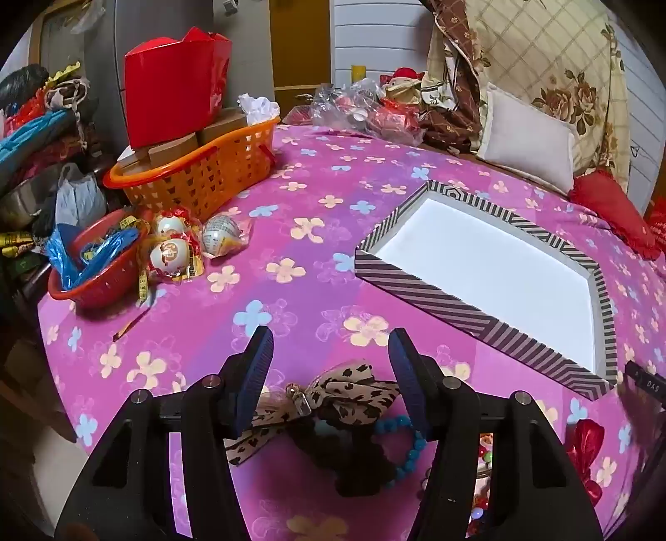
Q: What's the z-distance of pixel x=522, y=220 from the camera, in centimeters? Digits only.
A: 30.3
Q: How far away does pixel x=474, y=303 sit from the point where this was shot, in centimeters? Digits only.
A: 24.3
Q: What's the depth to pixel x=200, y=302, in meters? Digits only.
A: 0.254
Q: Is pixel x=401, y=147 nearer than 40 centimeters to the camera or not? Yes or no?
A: No
